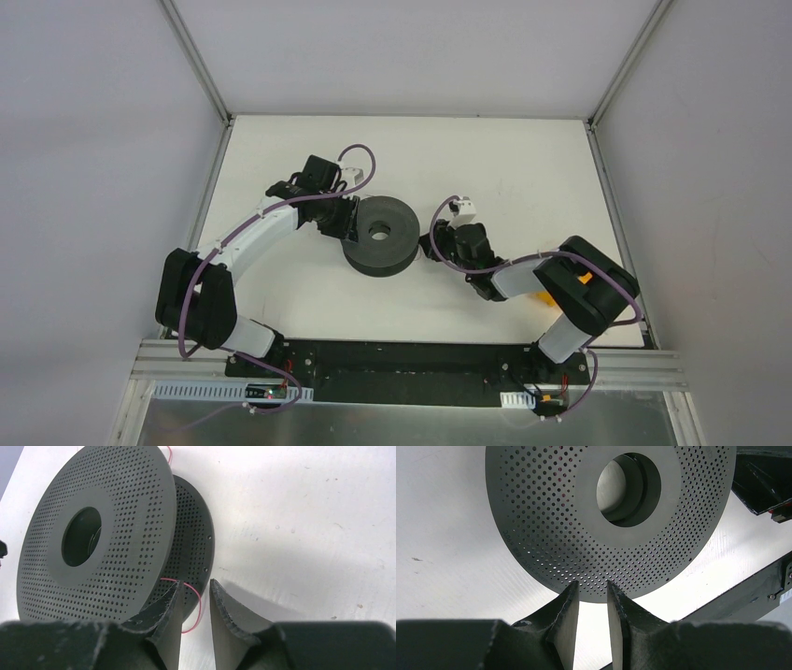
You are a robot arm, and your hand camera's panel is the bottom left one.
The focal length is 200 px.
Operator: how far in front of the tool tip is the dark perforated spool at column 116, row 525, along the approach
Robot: 1.3 in
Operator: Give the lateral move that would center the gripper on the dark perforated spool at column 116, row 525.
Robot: Left 2.3 in
